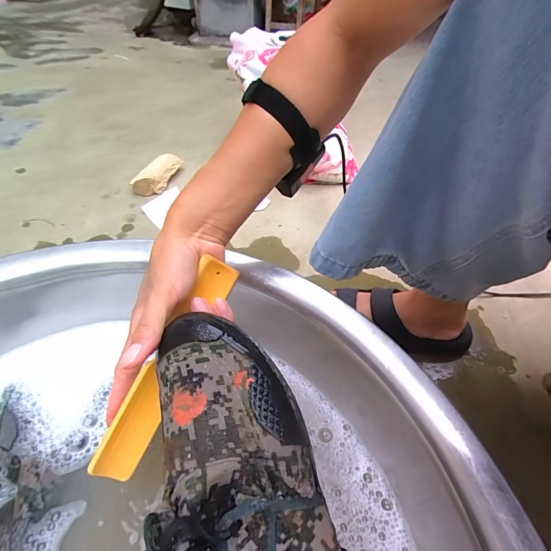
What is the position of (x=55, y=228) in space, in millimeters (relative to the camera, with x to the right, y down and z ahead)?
(-481, -104, 730)

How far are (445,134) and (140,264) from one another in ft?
1.16

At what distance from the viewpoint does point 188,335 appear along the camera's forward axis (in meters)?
0.25

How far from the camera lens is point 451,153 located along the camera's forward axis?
27.4 cm

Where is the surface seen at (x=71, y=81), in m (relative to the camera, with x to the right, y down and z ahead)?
(-0.793, -0.754, 1.293)

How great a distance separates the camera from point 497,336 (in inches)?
22.71

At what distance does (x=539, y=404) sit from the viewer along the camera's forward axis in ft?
1.64

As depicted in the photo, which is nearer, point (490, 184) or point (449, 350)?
point (490, 184)

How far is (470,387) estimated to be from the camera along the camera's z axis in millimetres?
515

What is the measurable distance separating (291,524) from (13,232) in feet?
2.61

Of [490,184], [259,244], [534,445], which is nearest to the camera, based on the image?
[490,184]

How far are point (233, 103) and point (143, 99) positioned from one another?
32.9cm

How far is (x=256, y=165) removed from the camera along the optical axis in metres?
0.32

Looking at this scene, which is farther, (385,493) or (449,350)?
(449,350)

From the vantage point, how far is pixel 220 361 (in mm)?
243

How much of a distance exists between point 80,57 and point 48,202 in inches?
45.77

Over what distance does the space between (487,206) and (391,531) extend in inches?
11.74

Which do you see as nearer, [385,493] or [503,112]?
[503,112]

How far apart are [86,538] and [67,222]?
642mm

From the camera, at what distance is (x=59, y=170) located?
0.90 m

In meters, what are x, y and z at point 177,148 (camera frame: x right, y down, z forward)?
(-0.287, -0.373, 0.977)

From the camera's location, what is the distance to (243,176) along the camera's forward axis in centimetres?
31.5

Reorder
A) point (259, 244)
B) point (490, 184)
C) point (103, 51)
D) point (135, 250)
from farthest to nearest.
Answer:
point (103, 51) > point (259, 244) > point (135, 250) > point (490, 184)
